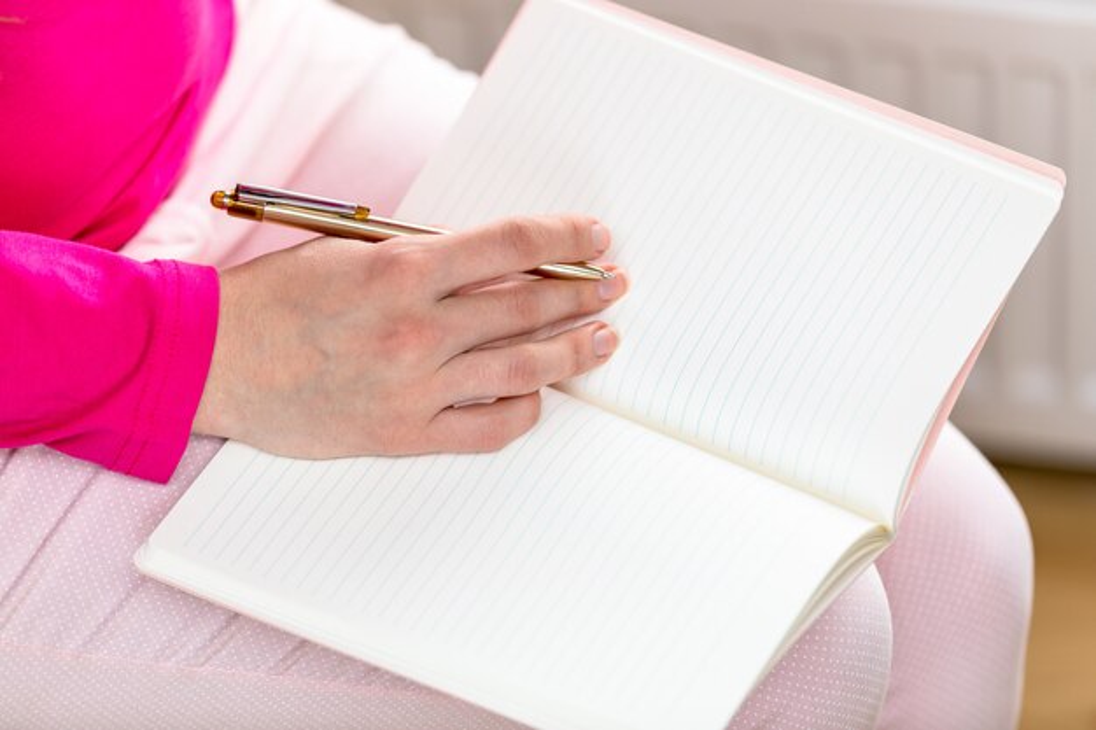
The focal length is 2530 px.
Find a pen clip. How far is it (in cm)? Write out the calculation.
Position in the image: (298, 202)
Edges: (233, 191), (368, 212)
Size in the image = sqrt((368 - 233)^2 + (212 - 191)^2) = 137 px
Actual size: about 4.5 cm
Depth = focal length * actual size / size in the image = 2530 * 4.5 / 137 = 83.1 cm
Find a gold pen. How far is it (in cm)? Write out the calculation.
Position in the image: (351, 223)
Edges: (214, 195), (610, 275)
Size in the image = sqrt((610 - 214)^2 + (275 - 195)^2) = 404 px
Actual size: about 13.5 cm
Depth = focal length * actual size / size in the image = 2530 * 13.5 / 404 = 84.5 cm
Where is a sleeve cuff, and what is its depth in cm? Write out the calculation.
Position in the image: (174, 370)
Edges: (149, 478), (196, 265)
Size in the image = sqrt((196 - 149)^2 + (478 - 265)^2) = 218 px
Actual size: about 7.1 cm
Depth = focal length * actual size / size in the image = 2530 * 7.1 / 218 = 82.4 cm
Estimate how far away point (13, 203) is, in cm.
87.7
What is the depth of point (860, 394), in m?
0.817
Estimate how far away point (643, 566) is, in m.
0.790
